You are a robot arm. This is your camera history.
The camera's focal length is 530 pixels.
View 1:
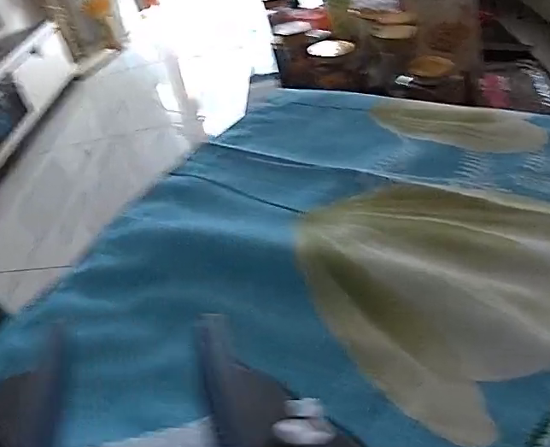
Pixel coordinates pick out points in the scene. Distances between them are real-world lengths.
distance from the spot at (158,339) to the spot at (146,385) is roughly 3 cm
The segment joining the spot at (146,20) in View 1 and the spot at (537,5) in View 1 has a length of 265 cm.
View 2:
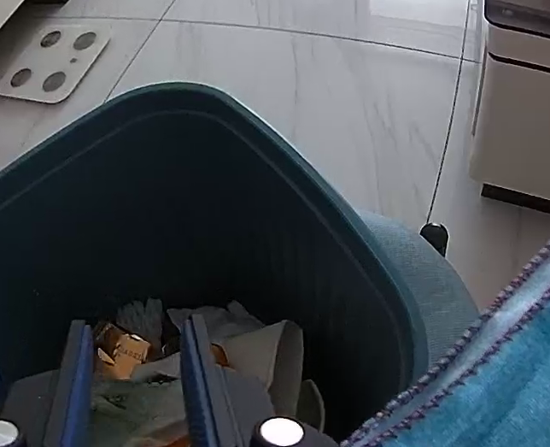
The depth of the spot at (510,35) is 59 cm.
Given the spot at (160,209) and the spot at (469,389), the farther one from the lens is the spot at (160,209).
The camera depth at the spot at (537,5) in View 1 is 172 cm.
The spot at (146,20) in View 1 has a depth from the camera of 342 cm.
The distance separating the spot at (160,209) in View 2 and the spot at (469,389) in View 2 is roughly 19 cm.
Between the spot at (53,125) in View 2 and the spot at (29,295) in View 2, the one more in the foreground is the spot at (29,295) in View 2.
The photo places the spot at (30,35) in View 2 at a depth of 141 cm.
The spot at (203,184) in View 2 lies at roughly 25 cm from the camera.
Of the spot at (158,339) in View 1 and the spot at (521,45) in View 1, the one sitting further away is the spot at (521,45) in View 1.
